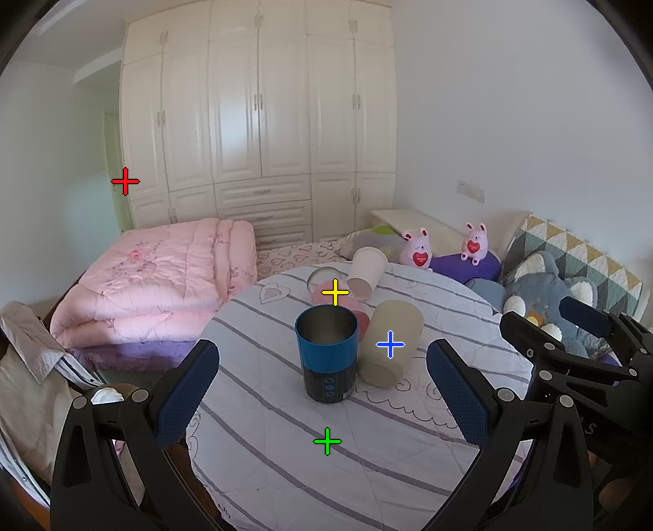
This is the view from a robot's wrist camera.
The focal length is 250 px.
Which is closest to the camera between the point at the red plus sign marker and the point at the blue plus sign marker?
The point at the blue plus sign marker.
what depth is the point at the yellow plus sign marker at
~36.4 centimetres.
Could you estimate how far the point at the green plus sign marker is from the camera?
~21.8 centimetres.
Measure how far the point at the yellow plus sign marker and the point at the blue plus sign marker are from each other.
~12.1 centimetres.
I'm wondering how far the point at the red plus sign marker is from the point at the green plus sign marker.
~223.1 centimetres.
